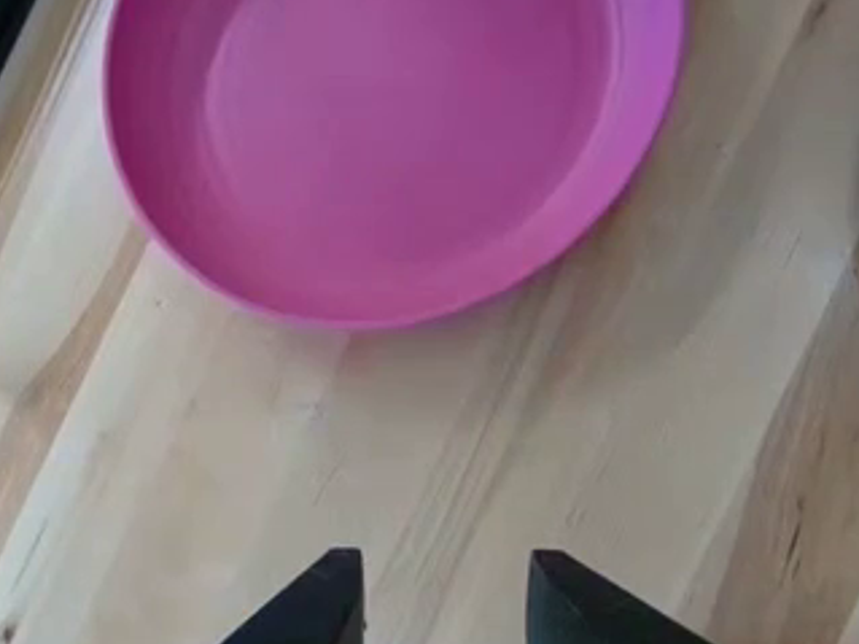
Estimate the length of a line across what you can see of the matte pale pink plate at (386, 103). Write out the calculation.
True span ≈ 18.2 cm
Edge pixels: (111, 137), (653, 137)
Apparent span = 653 − 111 = 542 px
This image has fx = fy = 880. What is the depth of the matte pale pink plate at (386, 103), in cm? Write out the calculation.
Depth = focal length × true span / apparent span = 880 × 18.2 / 542 = 29.5 cm
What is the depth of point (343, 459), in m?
0.300
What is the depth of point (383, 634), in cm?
29.0
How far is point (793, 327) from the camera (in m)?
0.269
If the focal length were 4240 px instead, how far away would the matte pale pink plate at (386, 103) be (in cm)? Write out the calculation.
Depth = focal length × true span / apparent span = 4240 × 18.2 / 542 = 142.4 cm
